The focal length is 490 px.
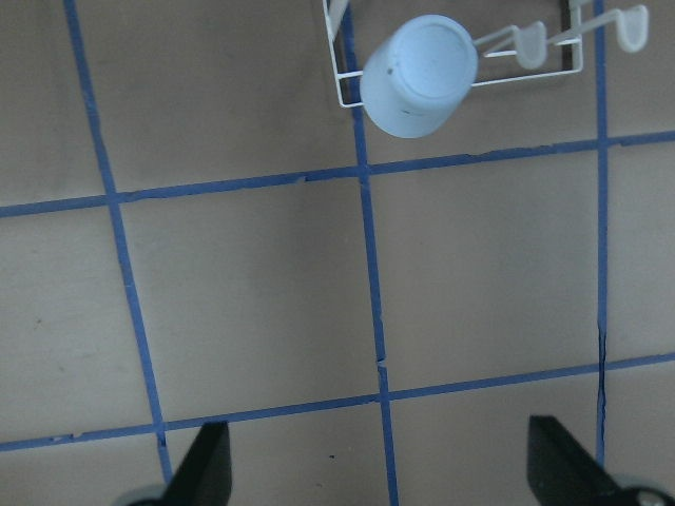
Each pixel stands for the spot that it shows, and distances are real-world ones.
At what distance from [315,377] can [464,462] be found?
19.6cm

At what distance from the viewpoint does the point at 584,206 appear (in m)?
0.494

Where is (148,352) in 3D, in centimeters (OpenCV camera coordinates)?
(-19.3, 10.0, 49.4)

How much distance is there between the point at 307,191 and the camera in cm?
47.2

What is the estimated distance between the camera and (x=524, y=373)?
52.9 cm

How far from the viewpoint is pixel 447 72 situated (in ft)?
0.992

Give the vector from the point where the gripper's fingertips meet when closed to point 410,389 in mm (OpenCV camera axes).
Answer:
(64, 88, 364)

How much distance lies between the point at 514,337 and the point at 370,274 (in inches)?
6.66

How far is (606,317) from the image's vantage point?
1.711 feet

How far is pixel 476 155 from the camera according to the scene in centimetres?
47.6

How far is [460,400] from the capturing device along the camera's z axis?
53.0 cm

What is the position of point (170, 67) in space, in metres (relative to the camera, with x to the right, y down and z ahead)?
(-0.152, -0.166, 0.439)

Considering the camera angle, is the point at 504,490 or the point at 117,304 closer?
the point at 117,304

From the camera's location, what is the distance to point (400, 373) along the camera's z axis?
519 millimetres

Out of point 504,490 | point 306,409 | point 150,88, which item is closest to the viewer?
point 150,88

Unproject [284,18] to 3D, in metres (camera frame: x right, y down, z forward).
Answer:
(-0.049, -0.209, 0.437)

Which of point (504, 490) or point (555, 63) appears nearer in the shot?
point (555, 63)

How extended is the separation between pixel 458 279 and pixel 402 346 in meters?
0.090

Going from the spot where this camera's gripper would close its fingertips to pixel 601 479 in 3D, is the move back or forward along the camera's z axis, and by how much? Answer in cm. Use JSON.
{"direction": "back", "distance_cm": 4.9}

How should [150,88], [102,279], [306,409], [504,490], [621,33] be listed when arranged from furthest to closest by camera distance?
[504,490], [306,409], [102,279], [150,88], [621,33]

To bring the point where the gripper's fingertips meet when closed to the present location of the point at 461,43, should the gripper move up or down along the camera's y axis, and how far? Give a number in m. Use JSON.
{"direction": "up", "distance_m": 0.186}

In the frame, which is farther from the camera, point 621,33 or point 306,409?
point 306,409

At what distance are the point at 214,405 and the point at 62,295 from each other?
18.5 centimetres

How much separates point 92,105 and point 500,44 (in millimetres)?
380

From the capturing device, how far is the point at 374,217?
482 mm

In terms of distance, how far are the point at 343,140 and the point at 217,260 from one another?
0.168 metres

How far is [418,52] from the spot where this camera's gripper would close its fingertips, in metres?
0.231
